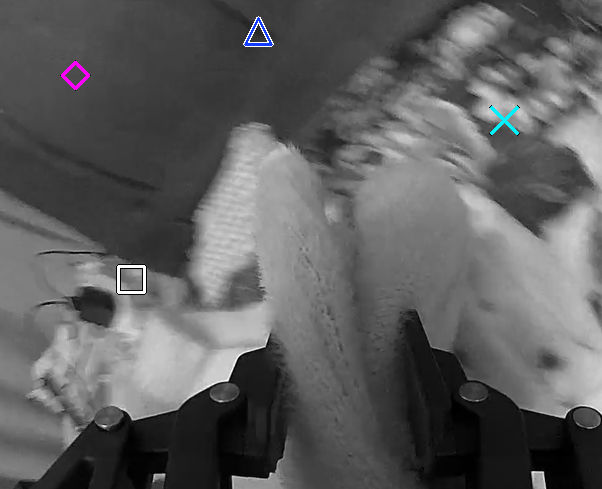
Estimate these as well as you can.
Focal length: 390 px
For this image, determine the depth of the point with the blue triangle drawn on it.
Approximately 37.0 centimeters
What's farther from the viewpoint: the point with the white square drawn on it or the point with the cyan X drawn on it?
The point with the white square drawn on it
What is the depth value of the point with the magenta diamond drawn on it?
Approximately 34.7 centimeters
